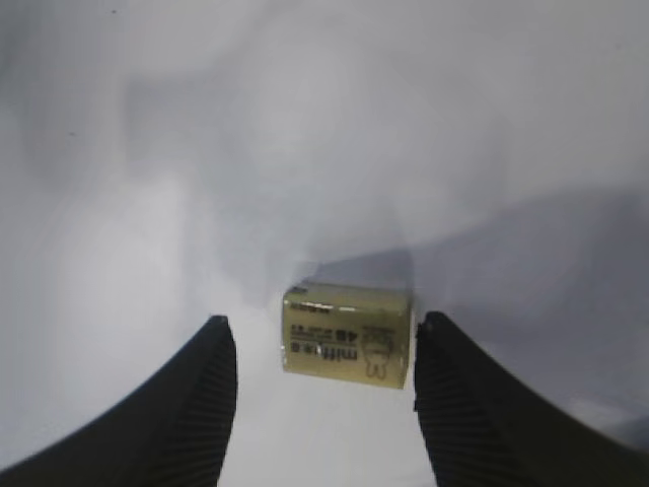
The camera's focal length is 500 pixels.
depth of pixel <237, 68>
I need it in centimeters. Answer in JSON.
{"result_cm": 12.4}
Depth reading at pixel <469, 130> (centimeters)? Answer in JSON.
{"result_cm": 11.6}
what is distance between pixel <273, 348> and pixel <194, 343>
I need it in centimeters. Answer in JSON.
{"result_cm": 4.8}
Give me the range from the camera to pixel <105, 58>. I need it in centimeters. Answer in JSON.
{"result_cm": 13.4}
